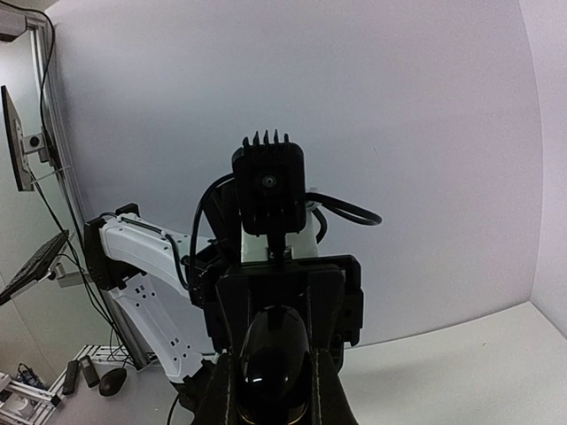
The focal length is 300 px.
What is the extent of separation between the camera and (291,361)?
3.14 inches

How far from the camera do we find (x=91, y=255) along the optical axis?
0.394 m

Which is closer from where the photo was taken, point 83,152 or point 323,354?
point 323,354

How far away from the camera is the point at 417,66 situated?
0.477 m

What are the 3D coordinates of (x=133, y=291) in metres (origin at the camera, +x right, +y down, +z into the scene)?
(-0.224, 0.122, 0.429)

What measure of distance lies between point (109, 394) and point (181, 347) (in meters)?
0.371

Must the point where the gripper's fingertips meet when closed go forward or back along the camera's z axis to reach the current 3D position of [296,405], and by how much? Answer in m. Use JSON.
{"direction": "back", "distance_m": 0.026}

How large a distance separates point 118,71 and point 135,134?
141 mm

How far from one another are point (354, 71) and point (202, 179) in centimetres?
34.9

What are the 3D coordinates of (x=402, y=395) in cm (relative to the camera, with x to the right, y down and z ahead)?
(24.4, 35.4, 48.6)

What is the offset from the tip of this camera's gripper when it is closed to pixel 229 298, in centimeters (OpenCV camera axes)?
(-2.5, -0.5, 6.7)

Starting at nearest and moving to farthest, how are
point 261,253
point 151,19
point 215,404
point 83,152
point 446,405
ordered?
1. point 215,404
2. point 261,253
3. point 446,405
4. point 151,19
5. point 83,152

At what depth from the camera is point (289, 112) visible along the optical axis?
0.525m

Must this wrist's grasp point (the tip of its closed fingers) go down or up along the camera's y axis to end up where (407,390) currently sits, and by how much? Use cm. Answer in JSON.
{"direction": "down", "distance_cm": 29.8}

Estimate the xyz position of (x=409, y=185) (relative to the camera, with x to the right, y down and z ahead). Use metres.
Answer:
(0.253, -0.053, 0.543)

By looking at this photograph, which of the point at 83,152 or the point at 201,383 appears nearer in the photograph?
the point at 201,383

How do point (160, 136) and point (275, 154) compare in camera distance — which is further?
point (160, 136)

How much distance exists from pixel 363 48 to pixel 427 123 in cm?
18.2

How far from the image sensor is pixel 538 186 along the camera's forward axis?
20.16 inches

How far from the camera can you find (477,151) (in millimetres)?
510

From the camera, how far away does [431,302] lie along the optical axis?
2.008ft

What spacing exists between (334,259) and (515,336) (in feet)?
2.123

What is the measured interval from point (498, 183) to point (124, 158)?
785 millimetres

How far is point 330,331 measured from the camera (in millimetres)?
138

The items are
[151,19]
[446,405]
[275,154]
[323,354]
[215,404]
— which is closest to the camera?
[215,404]

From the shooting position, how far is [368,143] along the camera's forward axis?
528mm

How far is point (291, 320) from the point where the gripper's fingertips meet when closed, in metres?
0.018
